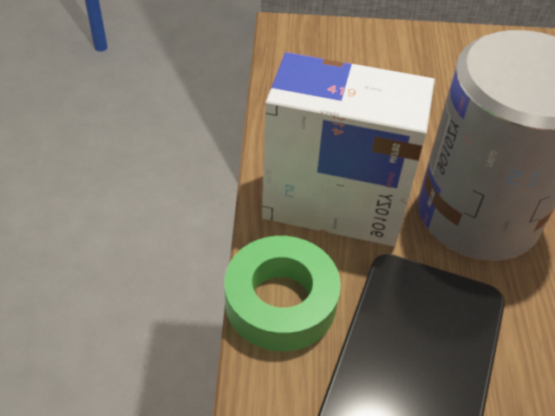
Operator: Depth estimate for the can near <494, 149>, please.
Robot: 33 cm
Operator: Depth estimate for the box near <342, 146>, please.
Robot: 35 cm
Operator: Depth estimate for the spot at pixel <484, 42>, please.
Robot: 35 cm
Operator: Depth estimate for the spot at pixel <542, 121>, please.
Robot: 32 cm
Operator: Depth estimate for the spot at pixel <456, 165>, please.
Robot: 36 cm
